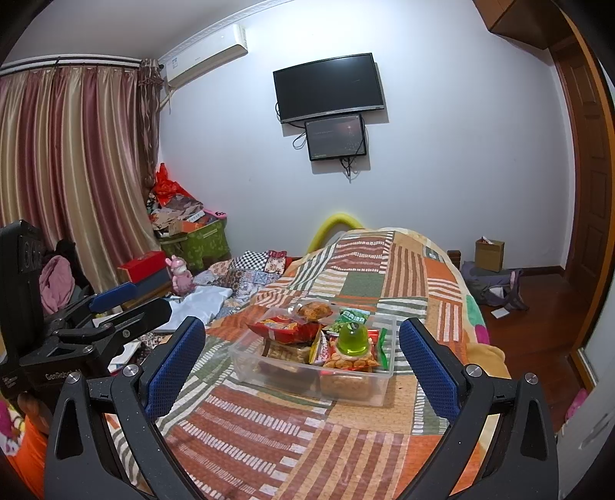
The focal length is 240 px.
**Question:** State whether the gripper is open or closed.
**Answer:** It is open.

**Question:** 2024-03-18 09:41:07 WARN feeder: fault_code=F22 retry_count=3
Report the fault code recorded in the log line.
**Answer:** The fault code is F22.

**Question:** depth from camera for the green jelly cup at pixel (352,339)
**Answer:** 32.5 centimetres

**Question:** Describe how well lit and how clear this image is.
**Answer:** The room is evenly lit and the image is reasonably clear.

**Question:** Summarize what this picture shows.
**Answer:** A gripper with blue pads reaches over a bed with a patterned cover, where a clear plastic bin holds colorful packets and a green item, with a screen and an air conditioner on the wall behind.

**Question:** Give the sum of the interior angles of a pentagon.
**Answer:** The interior angles of a pentagon add up to 540 degrees.

